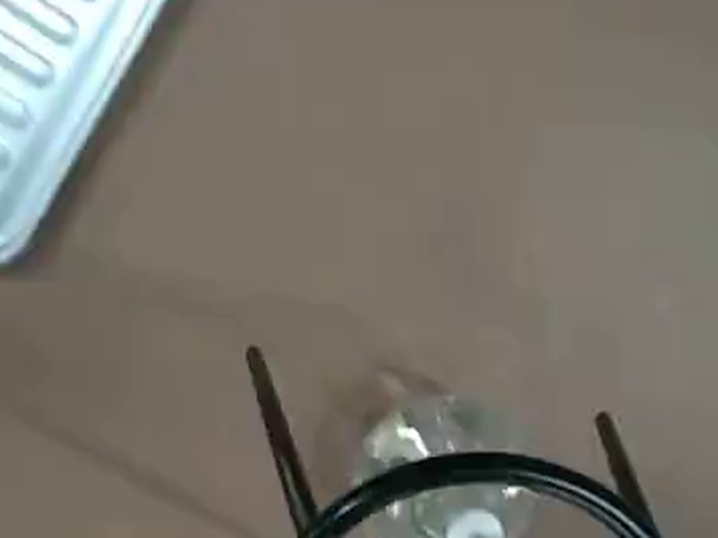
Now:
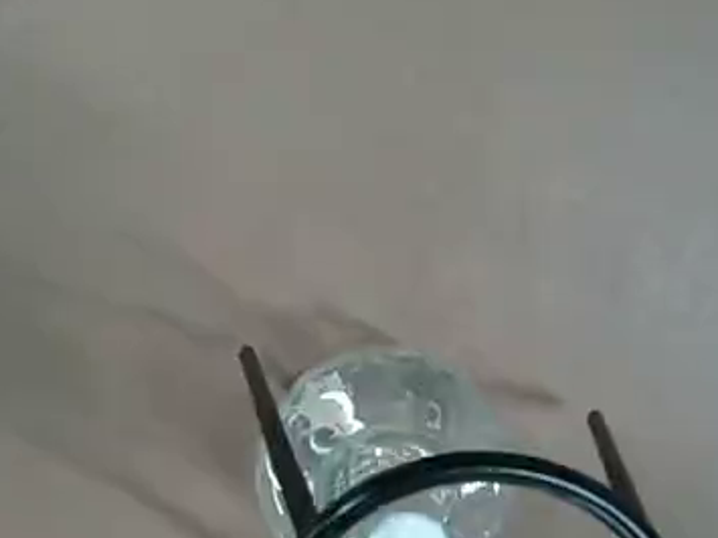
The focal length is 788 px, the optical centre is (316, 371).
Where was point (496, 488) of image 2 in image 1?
[523, 490]
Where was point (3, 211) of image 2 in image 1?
[150, 308]
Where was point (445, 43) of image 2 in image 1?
[467, 165]
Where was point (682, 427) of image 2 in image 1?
[662, 428]
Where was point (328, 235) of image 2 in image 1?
[390, 308]
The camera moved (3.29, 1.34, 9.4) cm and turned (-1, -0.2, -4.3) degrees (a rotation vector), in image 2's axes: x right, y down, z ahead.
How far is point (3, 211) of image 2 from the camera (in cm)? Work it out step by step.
Same point in image 1: (150, 308)
Lens distortion: small
Corrected for the turn = (150, 308) rotated by (1, 0.2, 4.3) degrees = (158, 282)
Shift in x = 158 - 3 = 155 px
Pixels from centre = 158 - 316 = -158 px
Depth = (focal length * move right - pixels from centre * move ahead) / shift = (788 * 3.29 - (-158) * 9.4) / 155 = (2592.52 - (-1485.2)) / 155 = 4077.72 / 155 = 26.3 cm
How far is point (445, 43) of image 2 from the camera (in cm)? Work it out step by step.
Same point in image 1: (467, 165)
Lens distortion: small
Corrected for the turn = (467, 165) rotated by (1, 0.2, 4.3) degrees = (486, 162)
Shift in y = 162 - 43 = 119 px
Pixels from centre = 162 - 371 = -209 px
Depth = (focal length * move down - pixels from centre * move ahead) / shift = (788 * 1.34 - (-209) * 9.4) / 119 = (1055.92 - (-1964.6)) / 119 = 3020.52 / 119 = 25.4 cm
